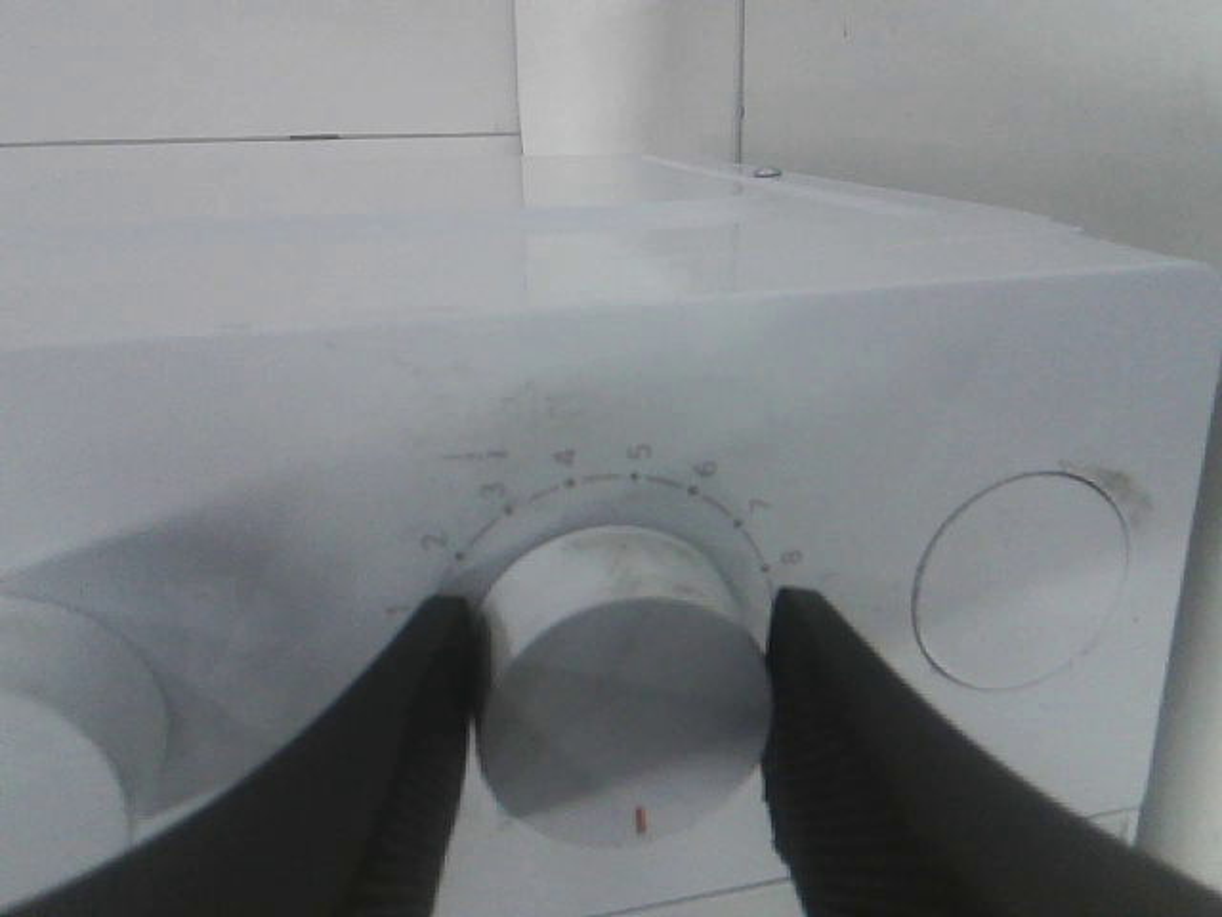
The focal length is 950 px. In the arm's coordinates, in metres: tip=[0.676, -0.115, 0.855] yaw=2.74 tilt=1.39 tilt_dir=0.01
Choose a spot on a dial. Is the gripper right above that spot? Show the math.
Dial: pixel (623, 700)
Going straight down, the gripper lands at: (612, 669)
Offset right in the image ≈ 0.007 m
Offset up in the image ≈ 0.006 m (as if seen from straight overhead; perspective puts the point's pixel below the landing spot)
Image right, in the arm's axes = (cos(yaw), sin(yaw)) = (cos(2.74), sin(2.74)) = (-0.920, 0.391)
Image up, in the arm's axes = (-sin(yaw), cos(yaw)) = (-0.391, -0.920)
Move = offset right × image right + offset up × image up = 0.007 × (-0.920, 0.391) + 0.006 × (-0.391, -0.920) = (-0.009, -0.003) m
Goal = tip + move = (0.676, -0.115) + (-0.009, -0.003) = (0.667, -0.118) m
Length of the move = √((-0.009)² + (-0.003)²) = 0.009 m
Lined up (within 0.02 m)? 0.009 < 0.02, so yes
